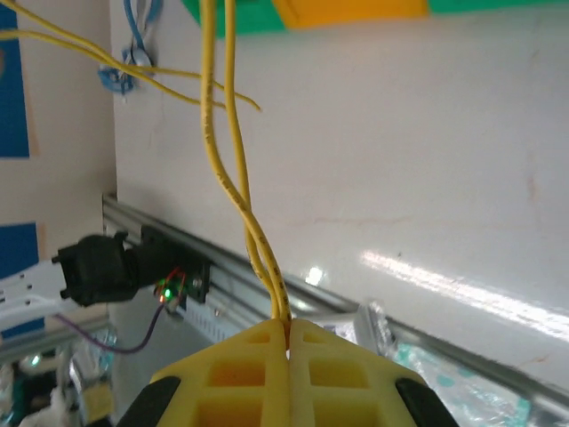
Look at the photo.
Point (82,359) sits 0.88 meters from the camera.
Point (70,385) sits 1.10 meters from the camera.
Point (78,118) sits 0.68 meters from the camera.
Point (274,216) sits 0.37 meters from the camera.
